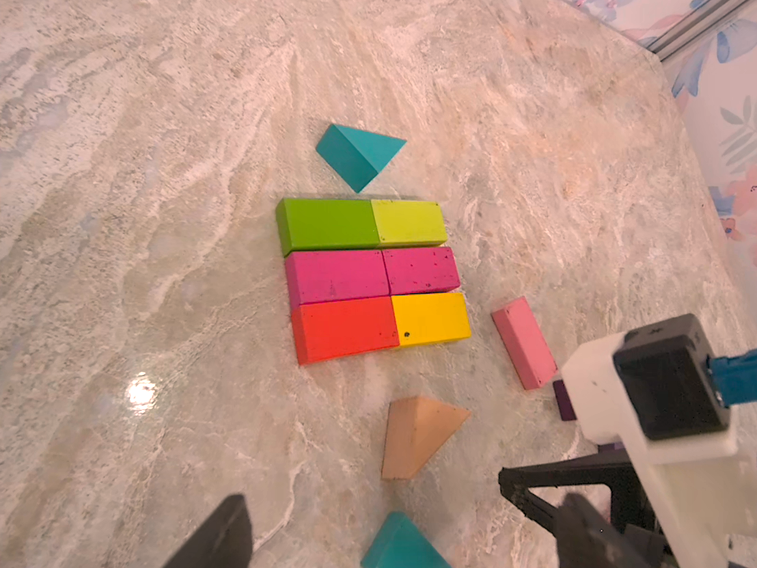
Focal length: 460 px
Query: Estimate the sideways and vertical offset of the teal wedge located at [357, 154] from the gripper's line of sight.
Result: Roughly 0.032 m left and 0.007 m up.
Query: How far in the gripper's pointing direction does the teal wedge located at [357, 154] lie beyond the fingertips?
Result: About 0.227 m, forward only.
